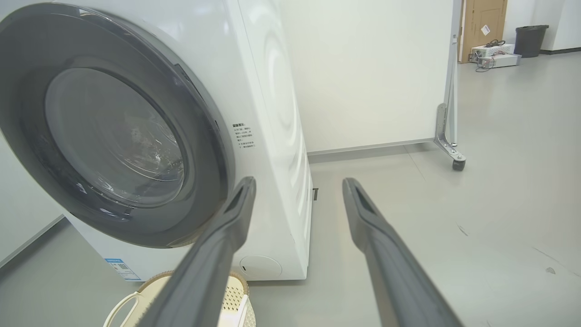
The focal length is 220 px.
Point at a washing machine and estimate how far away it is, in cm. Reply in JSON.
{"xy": [142, 167], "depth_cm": 46.7}
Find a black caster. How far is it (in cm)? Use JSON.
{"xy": [459, 165], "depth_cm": 82.4}
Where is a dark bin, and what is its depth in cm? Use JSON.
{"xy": [529, 33], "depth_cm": 193.6}
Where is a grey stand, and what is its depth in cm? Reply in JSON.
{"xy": [440, 141], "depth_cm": 93.5}
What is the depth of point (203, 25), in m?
0.287
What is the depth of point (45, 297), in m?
0.670
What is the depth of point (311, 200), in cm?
80.2
